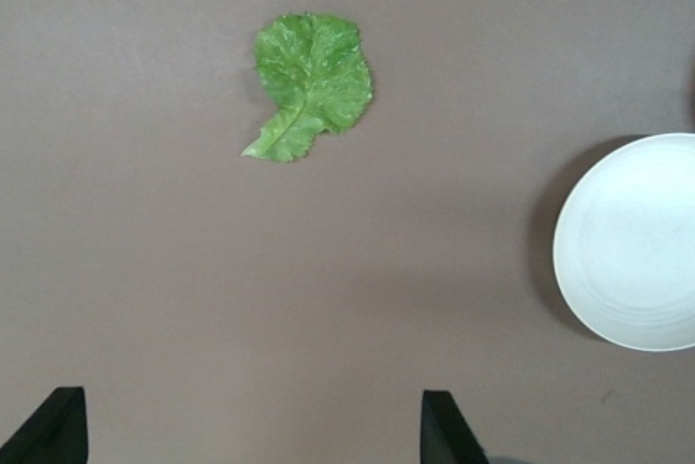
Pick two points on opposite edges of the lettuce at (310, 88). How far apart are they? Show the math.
Actual size ≈ 14.2 cm
Edges: (303, 155), (319, 15)
Apparent size = √((319 − 303)² + (155 − 15)²) = 141 px
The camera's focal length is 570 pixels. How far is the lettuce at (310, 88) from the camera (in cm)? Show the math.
Distance from the camera = focal length × actual size / apparent size = 570 × 14.2 / 141 = 57.4 cm
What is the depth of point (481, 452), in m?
0.120
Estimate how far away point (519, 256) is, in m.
0.605
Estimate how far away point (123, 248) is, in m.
0.627
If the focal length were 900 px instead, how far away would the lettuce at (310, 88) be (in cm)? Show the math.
Distance from the camera = focal length × actual size / apparent size = 900 × 14.2 / 141 = 90.6 cm
